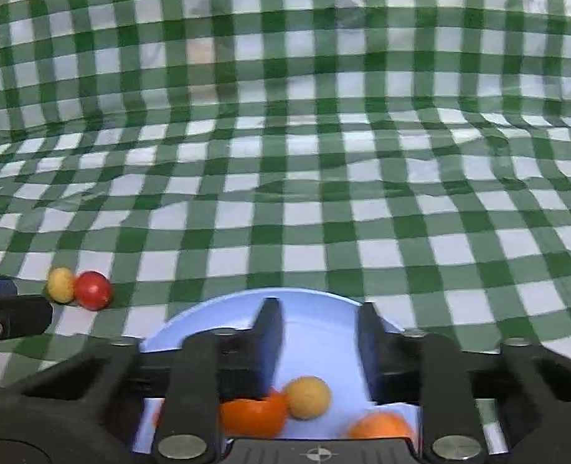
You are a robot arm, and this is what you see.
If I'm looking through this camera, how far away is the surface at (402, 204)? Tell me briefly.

The estimated depth of the surface at (402, 204) from the camera is 42.1 centimetres.

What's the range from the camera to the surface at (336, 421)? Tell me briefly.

Relative to the camera, the surface at (336, 421) sits at a depth of 26.2 centimetres.

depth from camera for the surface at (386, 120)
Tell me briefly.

The estimated depth of the surface at (386, 120) from the camera is 53.5 centimetres.

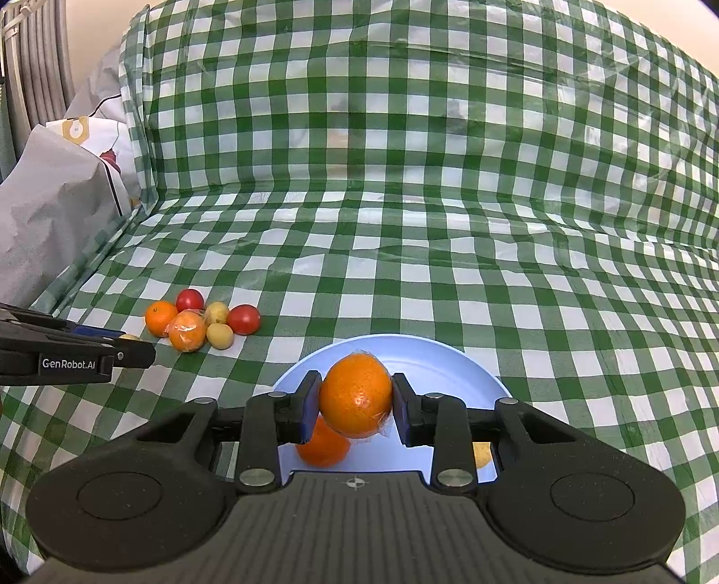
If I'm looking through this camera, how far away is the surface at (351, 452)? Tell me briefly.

The estimated depth of the surface at (351, 452) from the camera is 22.9 centimetres.

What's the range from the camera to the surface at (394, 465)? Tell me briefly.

Relative to the camera, the surface at (394, 465) sits at a depth of 22.2 centimetres.

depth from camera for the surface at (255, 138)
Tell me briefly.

The estimated depth of the surface at (255, 138) from the camera is 48.8 centimetres.

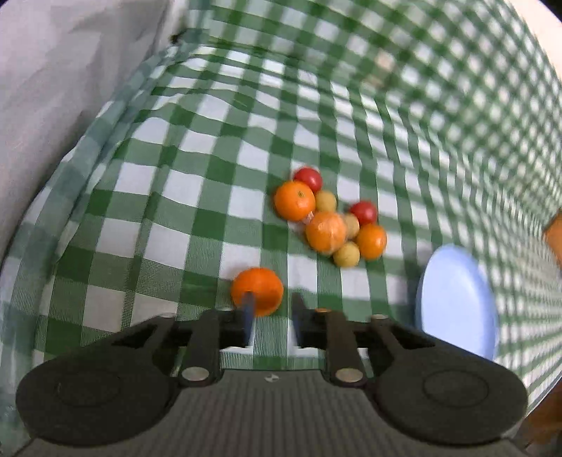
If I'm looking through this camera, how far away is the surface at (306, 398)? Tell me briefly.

The estimated depth of the surface at (306, 398) from the camera is 5.2 centimetres.

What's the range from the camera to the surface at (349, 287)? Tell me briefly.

Relative to the camera, the surface at (349, 287) sits at a depth of 24.7 centimetres.

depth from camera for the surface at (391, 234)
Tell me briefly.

The estimated depth of the surface at (391, 234) from the camera is 30.3 centimetres.

